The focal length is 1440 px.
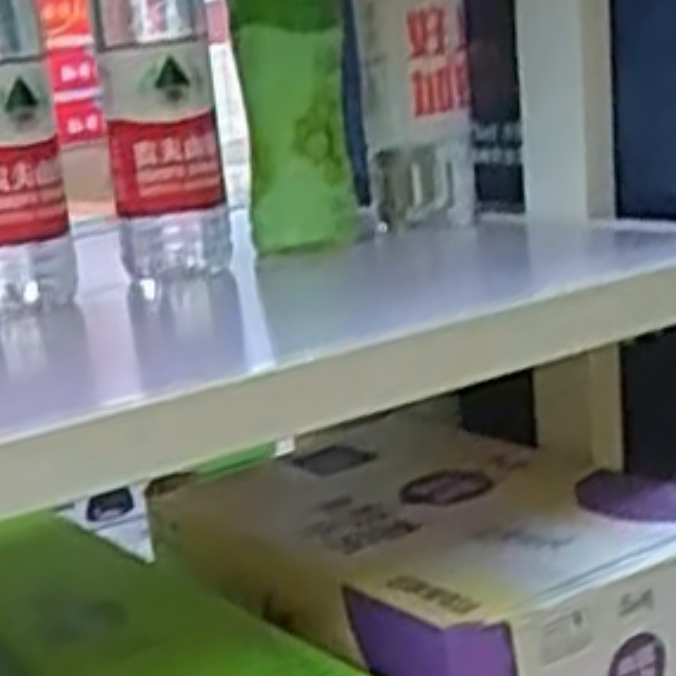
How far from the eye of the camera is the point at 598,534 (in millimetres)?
767

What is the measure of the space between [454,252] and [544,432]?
0.130m

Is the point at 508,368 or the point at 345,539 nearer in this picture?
the point at 508,368

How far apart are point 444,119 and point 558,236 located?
0.099 m

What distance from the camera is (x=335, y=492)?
880 millimetres

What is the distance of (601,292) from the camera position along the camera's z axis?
65.7 centimetres

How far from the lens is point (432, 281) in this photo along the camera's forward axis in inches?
35.68

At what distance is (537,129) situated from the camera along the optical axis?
91.5 centimetres

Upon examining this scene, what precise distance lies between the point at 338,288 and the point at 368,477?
119 millimetres

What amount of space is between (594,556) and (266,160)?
0.961 ft

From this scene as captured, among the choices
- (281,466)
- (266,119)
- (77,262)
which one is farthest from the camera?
(281,466)

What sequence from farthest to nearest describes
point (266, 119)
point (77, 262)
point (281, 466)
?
1. point (281, 466)
2. point (266, 119)
3. point (77, 262)

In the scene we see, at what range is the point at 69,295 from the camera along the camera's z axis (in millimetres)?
761

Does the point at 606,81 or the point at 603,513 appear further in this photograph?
the point at 606,81

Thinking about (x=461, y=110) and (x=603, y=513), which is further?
(x=461, y=110)

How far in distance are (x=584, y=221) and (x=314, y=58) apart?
0.188m

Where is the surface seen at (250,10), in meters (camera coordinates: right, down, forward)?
(-0.050, -0.181, 0.818)

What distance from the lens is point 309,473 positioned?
927 millimetres

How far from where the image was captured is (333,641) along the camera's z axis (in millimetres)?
740

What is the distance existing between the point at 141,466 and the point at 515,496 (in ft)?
1.151

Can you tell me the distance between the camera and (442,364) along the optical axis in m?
0.607

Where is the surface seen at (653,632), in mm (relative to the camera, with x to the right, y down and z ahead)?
(160, 150, 738)

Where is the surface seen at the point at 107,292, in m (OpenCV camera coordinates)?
(-0.125, -0.024, 0.777)
